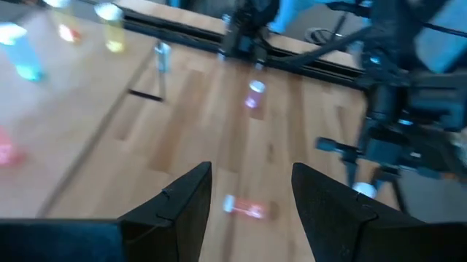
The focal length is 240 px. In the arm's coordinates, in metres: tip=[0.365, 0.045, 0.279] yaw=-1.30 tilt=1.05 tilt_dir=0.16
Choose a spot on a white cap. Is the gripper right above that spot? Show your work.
White cap: at (111, 14)
Going straight down, the gripper lands: below the image
Offset right in the image ≈ -0.163 m
Offset up in the image ≈ 0.264 m
Image right, in the arm's axes = (cos(yaw), sin(yaw)) = (cos(-1.30), sin(-1.30)) = (0.267, -0.964)
Image up, in the arm's axes = (-sin(yaw), cos(yaw)) = (0.964, 0.267)
Move = offset right × image right + offset up × image up = -0.163 × (0.267, -0.964) + 0.264 × (0.964, 0.267) = (0.211, 0.228) m
New position = tip + move = (0.365, 0.045) + (0.211, 0.228) = (0.576, 0.273) m
Distance to move = √(0.211² + 0.228²) = 0.311 m
Lined up (within 0.02 m)? 0.311 ≥ 0.02, so no
